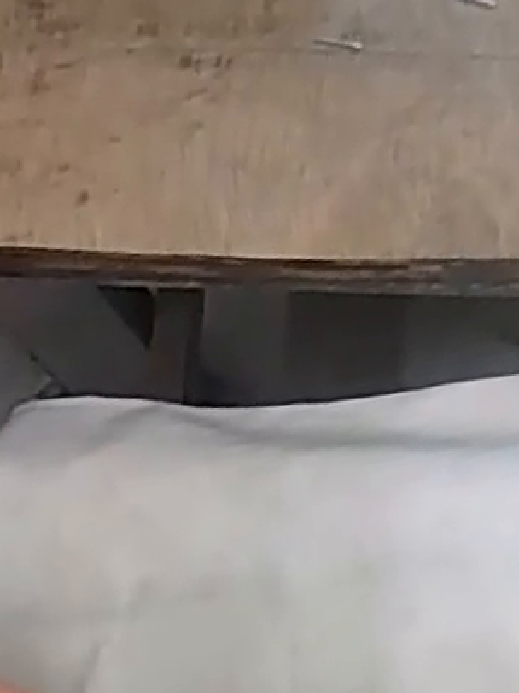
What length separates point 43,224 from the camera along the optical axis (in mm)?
267

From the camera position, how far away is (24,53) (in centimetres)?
28.4

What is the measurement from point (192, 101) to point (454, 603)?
12.9cm

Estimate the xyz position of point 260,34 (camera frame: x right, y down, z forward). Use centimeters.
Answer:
(0.1, -7.4, 28.3)

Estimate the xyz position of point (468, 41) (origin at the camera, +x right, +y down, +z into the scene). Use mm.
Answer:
(50, -72, 276)

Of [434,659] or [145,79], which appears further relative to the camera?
[145,79]

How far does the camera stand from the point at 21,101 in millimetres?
280

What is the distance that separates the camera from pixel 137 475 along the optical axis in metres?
0.278

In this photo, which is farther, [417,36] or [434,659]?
[417,36]

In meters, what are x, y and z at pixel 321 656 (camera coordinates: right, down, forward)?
(0.013, 0.067, 0.250)

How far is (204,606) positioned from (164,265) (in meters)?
0.076

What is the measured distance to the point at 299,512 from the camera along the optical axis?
0.269m

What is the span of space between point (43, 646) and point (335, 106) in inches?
5.40

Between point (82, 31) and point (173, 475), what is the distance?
0.107 metres

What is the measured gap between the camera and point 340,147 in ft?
0.884

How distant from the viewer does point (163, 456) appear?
28.2cm

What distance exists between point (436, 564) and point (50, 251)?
0.110m

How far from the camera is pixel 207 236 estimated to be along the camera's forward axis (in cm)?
26.0

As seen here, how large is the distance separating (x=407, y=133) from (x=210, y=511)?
98 millimetres

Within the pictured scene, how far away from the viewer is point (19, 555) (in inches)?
10.63
